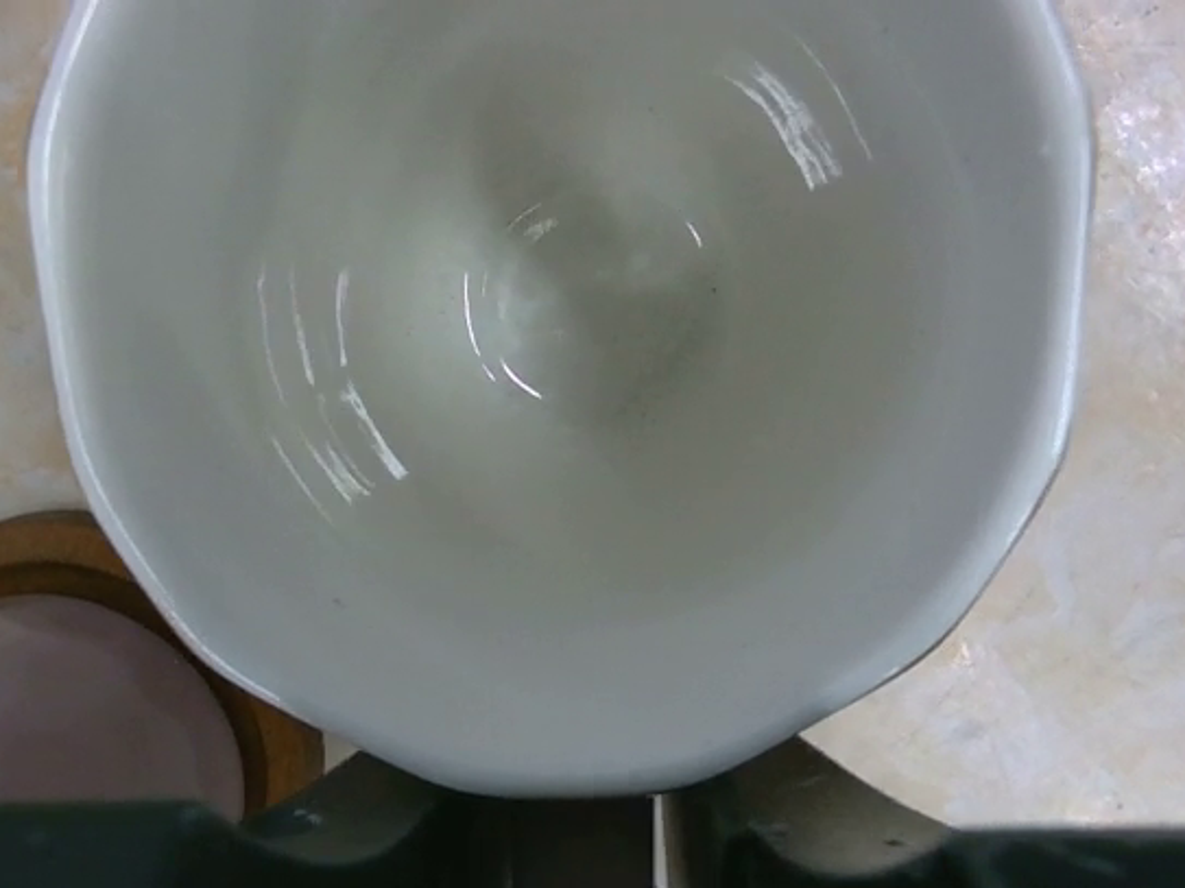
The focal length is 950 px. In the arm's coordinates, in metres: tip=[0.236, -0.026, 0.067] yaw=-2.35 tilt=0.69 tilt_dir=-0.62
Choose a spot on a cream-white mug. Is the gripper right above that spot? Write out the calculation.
Cream-white mug: pixel (559, 295)
Where the gripper would land: (591, 646)
Offset right in the image ≈ -0.002 m
Offset up in the image ≈ 0.053 m
Image right, in the arm's axes = (cos(yaw), sin(yaw)) = (cos(-2.35), sin(-2.35)) = (-0.703, -0.711)
Image up, in the arm's axes = (-sin(yaw), cos(yaw)) = (0.711, -0.703)
Move = offset right × image right + offset up × image up = -0.002 × (-0.703, -0.711) + 0.053 × (0.711, -0.703) = (0.039, -0.036) m
Target = tip + move = (0.236, -0.026) + (0.039, -0.036) = (0.275, -0.062) m
Length of the move = √(0.039² + (-0.036)²) = 0.053 m
Lined up (within 0.02 m)? 0.053 ≥ 0.02, so no
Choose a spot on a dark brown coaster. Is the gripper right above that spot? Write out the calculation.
Dark brown coaster: pixel (46, 555)
Where the gripper would land: (591, 646)
Offset right in the image ≈ -0.124 m
Offset up in the image ≈ 0.002 m
Image right, in the arm's axes = (cos(yaw), sin(yaw)) = (cos(-2.35), sin(-2.35)) = (-0.703, -0.711)
Image up, in the arm's axes = (-sin(yaw), cos(yaw)) = (0.711, -0.703)
Move = offset right × image right + offset up × image up = -0.124 × (-0.703, -0.711) + 0.002 × (0.711, -0.703) = (0.089, 0.087) m
Target = tip + move = (0.236, -0.026) + (0.089, 0.087) = (0.325, 0.061) m
Length of the move = √(0.089² + 0.087²) = 0.124 m
Lined up (within 0.02 m)? 0.124 ≥ 0.02, so no
